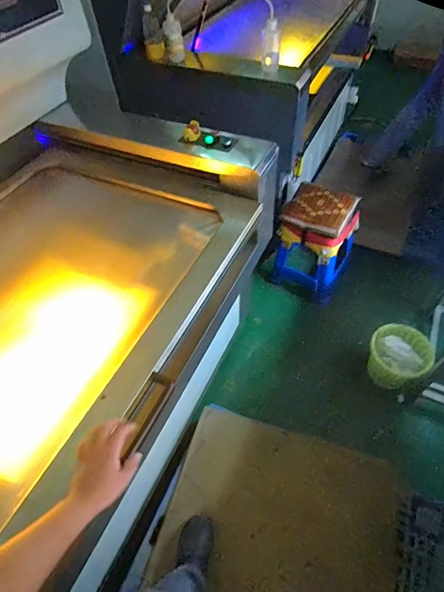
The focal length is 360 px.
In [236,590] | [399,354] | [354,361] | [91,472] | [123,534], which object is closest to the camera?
[91,472]

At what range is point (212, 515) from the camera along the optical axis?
1.31 meters

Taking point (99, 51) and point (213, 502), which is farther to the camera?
point (99, 51)

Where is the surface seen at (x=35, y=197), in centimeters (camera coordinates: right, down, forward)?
(-66.0, -35.1, 128.2)

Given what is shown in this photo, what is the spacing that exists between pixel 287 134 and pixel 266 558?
1656 millimetres

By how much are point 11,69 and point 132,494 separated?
1435 mm

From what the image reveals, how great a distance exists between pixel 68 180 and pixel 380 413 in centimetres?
165.3

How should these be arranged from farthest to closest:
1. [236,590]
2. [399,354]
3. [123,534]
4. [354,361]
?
[354,361], [399,354], [123,534], [236,590]

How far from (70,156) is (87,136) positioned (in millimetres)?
102

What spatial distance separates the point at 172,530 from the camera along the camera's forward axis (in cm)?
130.2

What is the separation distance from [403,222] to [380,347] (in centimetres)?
104.3

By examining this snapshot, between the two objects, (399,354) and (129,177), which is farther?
(399,354)

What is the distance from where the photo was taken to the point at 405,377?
156.3cm

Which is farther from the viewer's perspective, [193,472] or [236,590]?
[193,472]

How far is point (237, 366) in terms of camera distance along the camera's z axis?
189.4 centimetres

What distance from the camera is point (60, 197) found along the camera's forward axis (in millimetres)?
1296

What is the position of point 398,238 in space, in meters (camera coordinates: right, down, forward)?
(1.146, -0.375, 2.279)

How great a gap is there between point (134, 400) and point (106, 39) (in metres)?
1.73

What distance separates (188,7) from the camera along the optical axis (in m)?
1.52

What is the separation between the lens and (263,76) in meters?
1.51

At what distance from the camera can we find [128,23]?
1.65 meters

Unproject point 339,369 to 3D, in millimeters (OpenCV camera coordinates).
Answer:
(614, 383, 1839)

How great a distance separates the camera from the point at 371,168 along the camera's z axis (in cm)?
238.7
